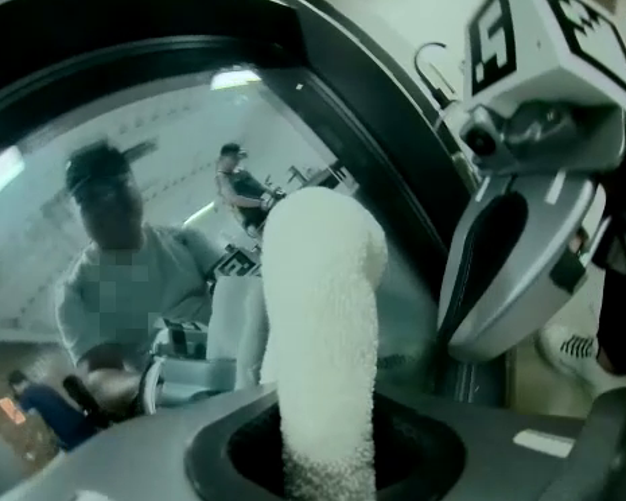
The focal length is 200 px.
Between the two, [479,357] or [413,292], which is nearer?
[479,357]

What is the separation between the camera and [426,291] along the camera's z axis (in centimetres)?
50.2

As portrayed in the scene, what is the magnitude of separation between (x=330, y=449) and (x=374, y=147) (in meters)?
0.44

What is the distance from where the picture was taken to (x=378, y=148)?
378 millimetres

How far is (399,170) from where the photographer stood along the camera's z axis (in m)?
0.39

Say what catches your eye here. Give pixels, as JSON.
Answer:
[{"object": "white cloth", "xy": [323, 331]}]

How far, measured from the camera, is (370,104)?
34.1 centimetres

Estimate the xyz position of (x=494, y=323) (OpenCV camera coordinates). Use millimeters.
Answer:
(72, 27, 60)

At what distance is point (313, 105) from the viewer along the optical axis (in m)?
0.38

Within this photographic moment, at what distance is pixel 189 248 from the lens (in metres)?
0.52

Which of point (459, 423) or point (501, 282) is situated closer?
point (459, 423)

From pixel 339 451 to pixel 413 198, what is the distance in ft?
1.47

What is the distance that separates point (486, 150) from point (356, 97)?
340 mm

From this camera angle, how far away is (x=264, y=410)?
0.208 ft

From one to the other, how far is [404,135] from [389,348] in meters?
0.64

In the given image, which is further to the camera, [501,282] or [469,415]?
[501,282]

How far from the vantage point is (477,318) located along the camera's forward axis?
6.8 centimetres

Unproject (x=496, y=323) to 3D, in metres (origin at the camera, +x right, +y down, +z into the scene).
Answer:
(0.073, 0.027, 0.059)
